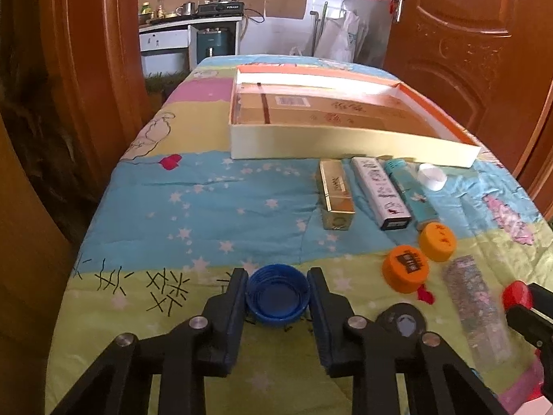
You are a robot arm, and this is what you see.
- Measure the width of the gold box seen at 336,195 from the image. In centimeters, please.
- 2.2cm.
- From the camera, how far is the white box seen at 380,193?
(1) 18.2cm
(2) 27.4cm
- (1)
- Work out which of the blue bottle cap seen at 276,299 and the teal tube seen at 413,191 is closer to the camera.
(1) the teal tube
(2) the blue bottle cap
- (2)
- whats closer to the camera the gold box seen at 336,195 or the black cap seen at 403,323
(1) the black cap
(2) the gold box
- (1)
